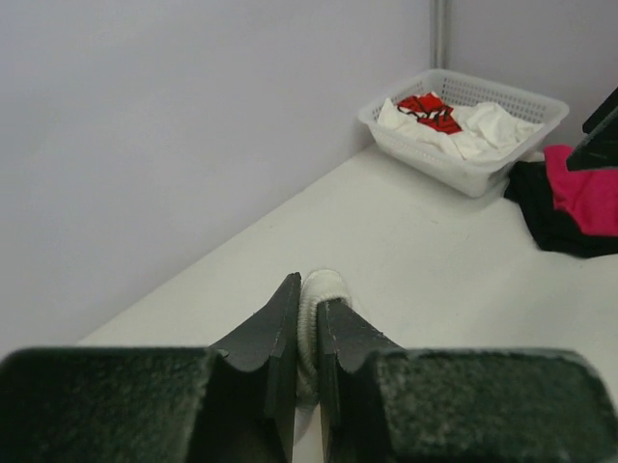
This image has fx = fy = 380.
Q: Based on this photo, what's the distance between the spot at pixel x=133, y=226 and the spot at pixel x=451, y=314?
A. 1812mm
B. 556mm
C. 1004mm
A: B
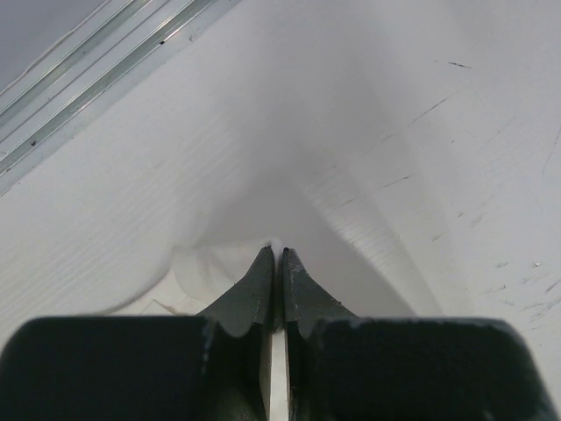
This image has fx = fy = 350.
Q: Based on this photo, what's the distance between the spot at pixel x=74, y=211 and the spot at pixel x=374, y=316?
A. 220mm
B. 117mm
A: A
